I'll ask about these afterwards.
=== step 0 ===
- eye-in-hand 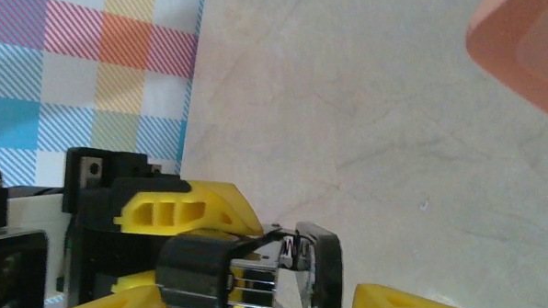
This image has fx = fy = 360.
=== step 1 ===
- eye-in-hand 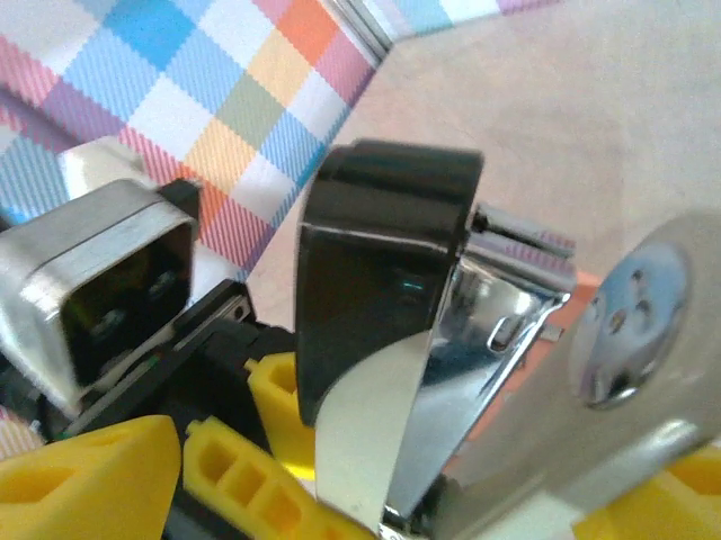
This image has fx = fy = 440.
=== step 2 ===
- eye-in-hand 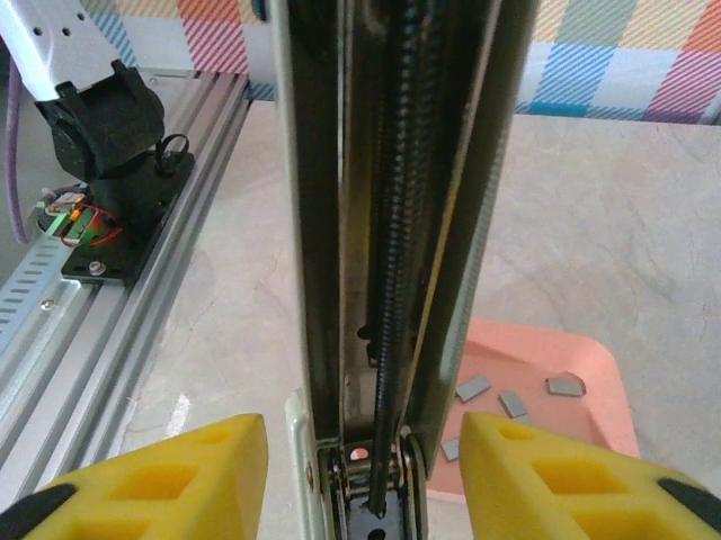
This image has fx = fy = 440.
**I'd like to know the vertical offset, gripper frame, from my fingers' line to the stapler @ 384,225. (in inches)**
2.0 inches up.

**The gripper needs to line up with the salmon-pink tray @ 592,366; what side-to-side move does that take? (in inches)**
7.2 inches to the right.

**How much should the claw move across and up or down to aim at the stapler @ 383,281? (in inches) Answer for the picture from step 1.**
0.1 inches to the right and 1.6 inches up.

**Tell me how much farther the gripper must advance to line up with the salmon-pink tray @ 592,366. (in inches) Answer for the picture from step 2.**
8.2 inches.

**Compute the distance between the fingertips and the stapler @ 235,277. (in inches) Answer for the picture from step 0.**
1.2 inches.

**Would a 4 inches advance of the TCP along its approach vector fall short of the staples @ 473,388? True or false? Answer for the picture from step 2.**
True.

